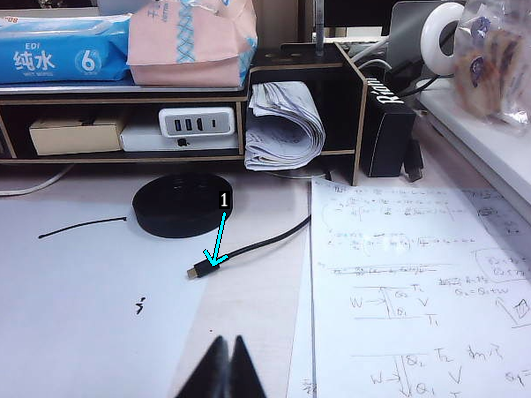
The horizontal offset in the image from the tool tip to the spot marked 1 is 4.2 cm to the left.
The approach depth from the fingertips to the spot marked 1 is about 18.7 cm.
